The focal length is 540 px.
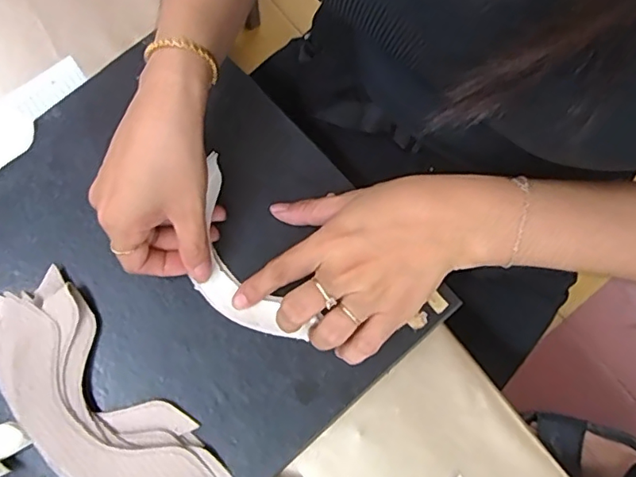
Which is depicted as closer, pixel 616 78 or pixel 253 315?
pixel 616 78

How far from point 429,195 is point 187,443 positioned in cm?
21.5

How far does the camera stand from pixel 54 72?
422mm

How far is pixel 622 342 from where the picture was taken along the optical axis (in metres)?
1.116

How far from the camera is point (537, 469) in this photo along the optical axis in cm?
37.1

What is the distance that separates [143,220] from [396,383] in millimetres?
203

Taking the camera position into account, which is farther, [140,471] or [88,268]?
[88,268]

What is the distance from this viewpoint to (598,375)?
3.593ft

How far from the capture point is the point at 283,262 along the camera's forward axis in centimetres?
34.2

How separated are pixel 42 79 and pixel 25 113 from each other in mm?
35

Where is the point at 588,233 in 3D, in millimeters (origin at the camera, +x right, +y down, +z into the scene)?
(148, -3, 308)

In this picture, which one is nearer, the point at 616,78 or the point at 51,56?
the point at 616,78

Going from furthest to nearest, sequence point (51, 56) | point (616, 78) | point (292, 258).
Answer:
1. point (51, 56)
2. point (292, 258)
3. point (616, 78)

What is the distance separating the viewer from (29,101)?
415 millimetres

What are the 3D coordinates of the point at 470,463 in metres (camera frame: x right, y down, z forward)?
(0.100, 0.150, 0.370)

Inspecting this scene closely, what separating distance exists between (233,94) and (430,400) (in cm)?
26.2

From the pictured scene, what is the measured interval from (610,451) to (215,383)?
2.980 feet

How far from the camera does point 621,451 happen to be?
0.997 meters

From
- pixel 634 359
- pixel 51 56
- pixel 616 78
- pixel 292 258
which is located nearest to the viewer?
pixel 616 78

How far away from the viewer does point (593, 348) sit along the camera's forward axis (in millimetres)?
1106

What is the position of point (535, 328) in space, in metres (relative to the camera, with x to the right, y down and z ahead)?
(0.217, 0.090, 0.560)

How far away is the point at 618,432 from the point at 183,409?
3.242 ft

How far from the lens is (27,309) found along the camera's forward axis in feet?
1.108
